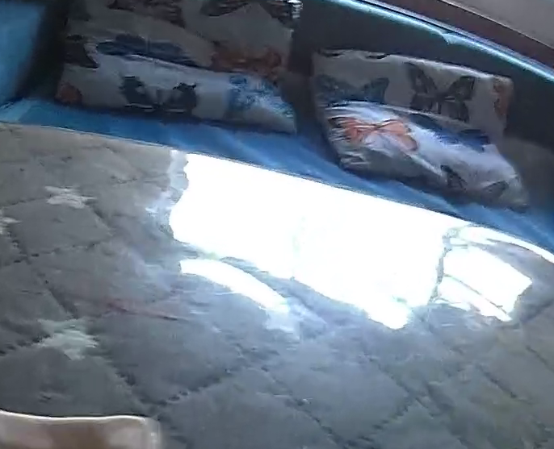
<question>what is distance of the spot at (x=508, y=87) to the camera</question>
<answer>6 feet</answer>
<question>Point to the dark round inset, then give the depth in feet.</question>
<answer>not in this picture</answer>
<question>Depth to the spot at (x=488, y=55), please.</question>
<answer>6 feet</answer>
